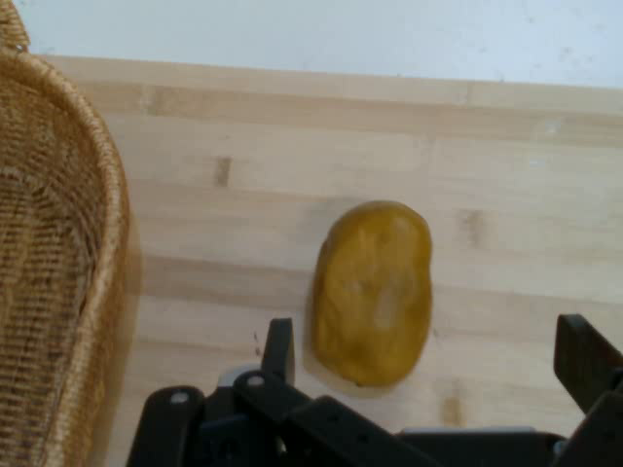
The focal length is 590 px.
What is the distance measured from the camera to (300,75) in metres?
0.39

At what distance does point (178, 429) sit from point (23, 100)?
0.30 metres

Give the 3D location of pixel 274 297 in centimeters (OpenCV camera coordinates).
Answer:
(-2.0, 3.6, 32.7)

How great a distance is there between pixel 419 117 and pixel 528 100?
0.07 metres

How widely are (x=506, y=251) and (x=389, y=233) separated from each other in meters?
0.08

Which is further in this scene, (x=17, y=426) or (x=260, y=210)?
(x=260, y=210)

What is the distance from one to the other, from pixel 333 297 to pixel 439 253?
87mm

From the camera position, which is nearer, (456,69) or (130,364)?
(130,364)

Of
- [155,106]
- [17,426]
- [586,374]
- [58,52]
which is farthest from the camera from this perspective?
[58,52]

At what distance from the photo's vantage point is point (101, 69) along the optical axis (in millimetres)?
407

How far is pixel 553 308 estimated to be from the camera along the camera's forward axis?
1.022 feet

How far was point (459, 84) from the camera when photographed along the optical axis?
1.241 ft

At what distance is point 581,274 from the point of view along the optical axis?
0.32 meters

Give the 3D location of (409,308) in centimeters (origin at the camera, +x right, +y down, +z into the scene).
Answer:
(4.6, 3.5, 27.4)

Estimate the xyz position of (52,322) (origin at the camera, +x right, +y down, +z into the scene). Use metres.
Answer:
(-0.141, 0.049, 0.323)

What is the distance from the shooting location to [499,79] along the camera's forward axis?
0.39 meters

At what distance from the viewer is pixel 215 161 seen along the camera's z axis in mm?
368

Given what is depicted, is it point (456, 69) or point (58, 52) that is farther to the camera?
point (58, 52)

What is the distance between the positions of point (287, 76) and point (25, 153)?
0.17 m

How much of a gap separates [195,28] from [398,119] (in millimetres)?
168

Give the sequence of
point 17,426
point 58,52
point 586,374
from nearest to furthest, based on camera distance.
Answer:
point 586,374 < point 17,426 < point 58,52

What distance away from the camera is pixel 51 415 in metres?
0.30

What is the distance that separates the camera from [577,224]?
331mm
